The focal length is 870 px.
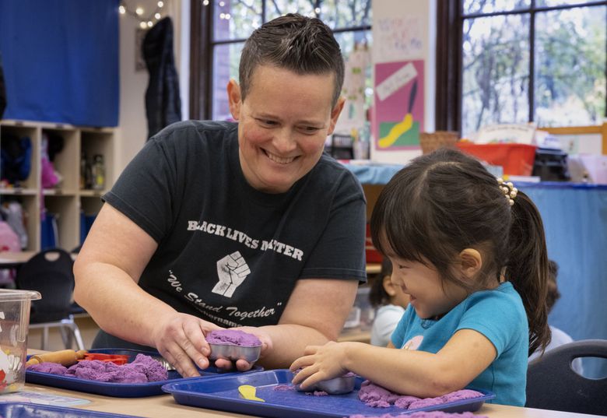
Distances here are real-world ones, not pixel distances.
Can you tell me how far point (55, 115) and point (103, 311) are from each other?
5.60m

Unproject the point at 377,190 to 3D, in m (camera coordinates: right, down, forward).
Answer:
(0.34, -0.08, 3.95)

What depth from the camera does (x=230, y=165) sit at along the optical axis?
1688 millimetres

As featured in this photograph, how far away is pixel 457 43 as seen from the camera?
5609 mm

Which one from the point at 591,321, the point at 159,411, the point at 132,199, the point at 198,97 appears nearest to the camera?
the point at 159,411

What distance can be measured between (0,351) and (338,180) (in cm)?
78

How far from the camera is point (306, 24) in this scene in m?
1.56

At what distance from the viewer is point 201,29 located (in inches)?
275

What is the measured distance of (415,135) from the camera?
5570mm

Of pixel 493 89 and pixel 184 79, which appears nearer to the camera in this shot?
pixel 493 89

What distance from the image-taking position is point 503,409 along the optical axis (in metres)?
1.12

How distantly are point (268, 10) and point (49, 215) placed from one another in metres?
2.38

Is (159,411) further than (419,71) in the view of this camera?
No

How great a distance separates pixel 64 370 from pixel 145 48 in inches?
235

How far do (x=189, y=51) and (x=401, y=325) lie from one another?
582cm

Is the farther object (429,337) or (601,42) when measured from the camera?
(601,42)

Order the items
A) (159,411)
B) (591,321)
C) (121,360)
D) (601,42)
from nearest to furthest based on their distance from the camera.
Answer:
(159,411)
(121,360)
(591,321)
(601,42)

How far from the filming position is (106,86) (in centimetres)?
716

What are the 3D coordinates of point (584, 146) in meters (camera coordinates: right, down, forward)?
(1.45, -0.32, 4.50)

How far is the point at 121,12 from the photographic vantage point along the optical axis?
280 inches

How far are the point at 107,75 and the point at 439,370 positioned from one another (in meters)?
6.43

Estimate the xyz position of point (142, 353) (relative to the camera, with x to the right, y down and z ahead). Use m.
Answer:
(-0.27, 0.24, 1.44)

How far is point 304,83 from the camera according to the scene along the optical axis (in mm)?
1465
